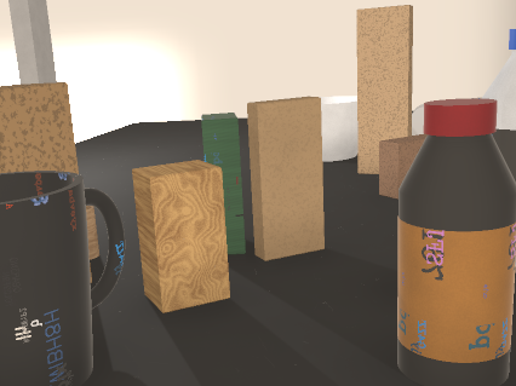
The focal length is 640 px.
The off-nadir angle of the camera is 77°.
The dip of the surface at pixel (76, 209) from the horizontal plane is 88°.
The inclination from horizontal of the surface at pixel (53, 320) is 86°.
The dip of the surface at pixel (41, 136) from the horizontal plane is 90°.
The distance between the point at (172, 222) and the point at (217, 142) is 4 inches.
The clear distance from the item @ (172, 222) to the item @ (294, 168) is 2 inches.
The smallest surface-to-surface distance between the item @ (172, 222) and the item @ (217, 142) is 2 inches.
